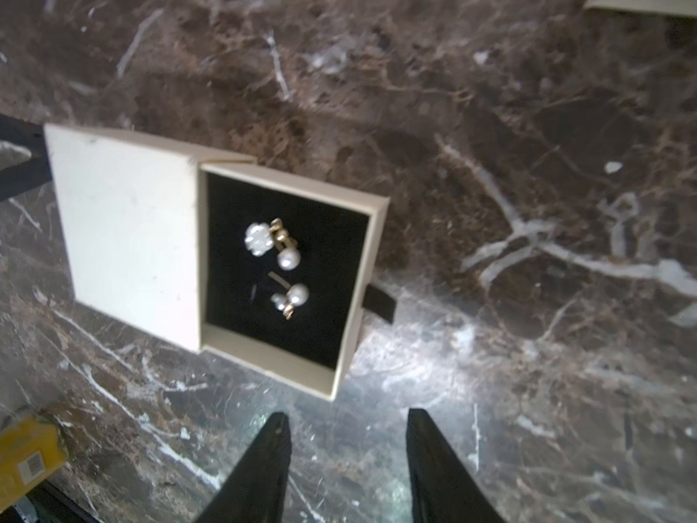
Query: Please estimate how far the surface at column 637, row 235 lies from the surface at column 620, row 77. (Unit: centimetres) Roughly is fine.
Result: 5cm
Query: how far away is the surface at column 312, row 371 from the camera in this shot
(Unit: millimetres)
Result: 126mm
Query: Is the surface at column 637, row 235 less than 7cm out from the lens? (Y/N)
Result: N
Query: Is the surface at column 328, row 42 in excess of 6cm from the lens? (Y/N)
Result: Y
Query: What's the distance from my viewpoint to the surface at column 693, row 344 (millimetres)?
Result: 102mm
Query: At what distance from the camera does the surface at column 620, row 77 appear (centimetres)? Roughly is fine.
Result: 9cm
